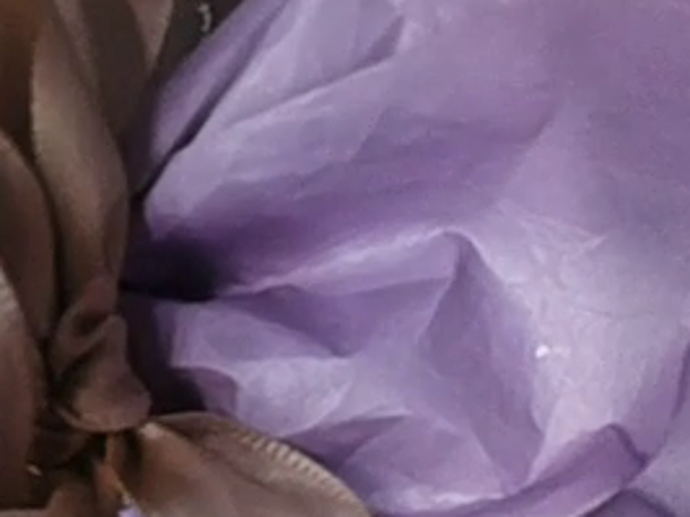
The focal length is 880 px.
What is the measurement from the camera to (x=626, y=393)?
0.273 ft

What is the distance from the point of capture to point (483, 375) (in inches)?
3.45

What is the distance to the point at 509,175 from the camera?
0.287 feet

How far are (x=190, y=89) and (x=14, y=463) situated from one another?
0.155 feet

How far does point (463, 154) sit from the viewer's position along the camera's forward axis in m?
0.09

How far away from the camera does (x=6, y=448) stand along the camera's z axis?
0.259 ft

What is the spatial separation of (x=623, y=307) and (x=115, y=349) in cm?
5.1

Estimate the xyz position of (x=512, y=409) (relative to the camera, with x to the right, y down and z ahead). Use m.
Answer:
(0.017, 0.015, 0.087)

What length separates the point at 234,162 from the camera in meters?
0.09

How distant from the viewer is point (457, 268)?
90mm

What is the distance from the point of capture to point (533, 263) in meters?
0.09

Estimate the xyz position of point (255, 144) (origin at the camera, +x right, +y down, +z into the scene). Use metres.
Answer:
(-0.009, -0.012, 0.091)

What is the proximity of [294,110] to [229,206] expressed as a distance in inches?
0.48

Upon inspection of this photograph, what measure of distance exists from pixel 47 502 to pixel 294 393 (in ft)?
0.09

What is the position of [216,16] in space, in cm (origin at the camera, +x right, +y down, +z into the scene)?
(-2.2, -4.3, 15.1)

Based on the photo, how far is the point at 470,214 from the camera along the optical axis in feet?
0.29

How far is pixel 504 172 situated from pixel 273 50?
1.13 inches
